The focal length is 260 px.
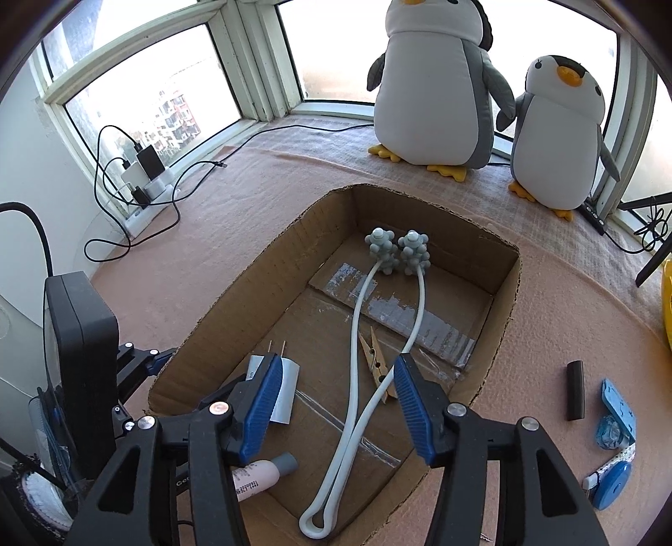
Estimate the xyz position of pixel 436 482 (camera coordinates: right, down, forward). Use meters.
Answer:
(0.072, 0.137, 0.140)

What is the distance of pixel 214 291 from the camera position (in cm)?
26.7

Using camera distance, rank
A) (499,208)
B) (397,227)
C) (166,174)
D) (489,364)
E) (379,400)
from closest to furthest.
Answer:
(489,364) → (379,400) → (397,227) → (499,208) → (166,174)

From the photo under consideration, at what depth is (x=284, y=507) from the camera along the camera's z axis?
5.60 inches

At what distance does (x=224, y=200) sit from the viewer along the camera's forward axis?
362 millimetres

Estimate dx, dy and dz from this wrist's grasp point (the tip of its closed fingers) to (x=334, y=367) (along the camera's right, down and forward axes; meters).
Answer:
(-0.003, 0.022, 0.068)

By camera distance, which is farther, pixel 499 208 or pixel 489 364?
pixel 499 208

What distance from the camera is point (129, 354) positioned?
161 mm

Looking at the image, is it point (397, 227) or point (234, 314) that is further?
point (397, 227)

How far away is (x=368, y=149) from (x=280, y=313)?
0.288 meters

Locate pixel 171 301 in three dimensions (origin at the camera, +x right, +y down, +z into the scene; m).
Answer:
(-0.205, 0.011, 0.274)

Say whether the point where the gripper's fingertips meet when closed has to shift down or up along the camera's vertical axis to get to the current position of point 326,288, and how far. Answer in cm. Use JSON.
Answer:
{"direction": "up", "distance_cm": 4.0}

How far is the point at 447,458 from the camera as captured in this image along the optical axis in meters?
0.061

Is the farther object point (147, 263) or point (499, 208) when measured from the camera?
point (147, 263)

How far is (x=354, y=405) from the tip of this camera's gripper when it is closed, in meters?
0.056

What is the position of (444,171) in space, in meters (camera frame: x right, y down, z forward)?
(0.145, -0.163, 0.305)

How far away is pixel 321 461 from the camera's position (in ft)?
0.523

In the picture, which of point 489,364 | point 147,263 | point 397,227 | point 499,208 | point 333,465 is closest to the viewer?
point 489,364

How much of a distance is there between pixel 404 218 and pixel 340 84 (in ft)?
1.455

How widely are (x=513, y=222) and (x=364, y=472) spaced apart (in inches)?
11.80

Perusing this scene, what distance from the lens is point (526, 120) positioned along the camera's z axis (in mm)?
196

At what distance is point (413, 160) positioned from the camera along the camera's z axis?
1.049 feet

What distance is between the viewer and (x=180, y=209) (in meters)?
0.383

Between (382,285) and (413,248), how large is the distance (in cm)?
5.0

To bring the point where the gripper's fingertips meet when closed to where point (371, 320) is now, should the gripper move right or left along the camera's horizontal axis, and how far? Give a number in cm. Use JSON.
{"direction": "right", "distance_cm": 2.7}

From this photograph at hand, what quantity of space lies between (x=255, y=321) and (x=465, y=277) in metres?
0.188

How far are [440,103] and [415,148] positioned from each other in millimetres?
78
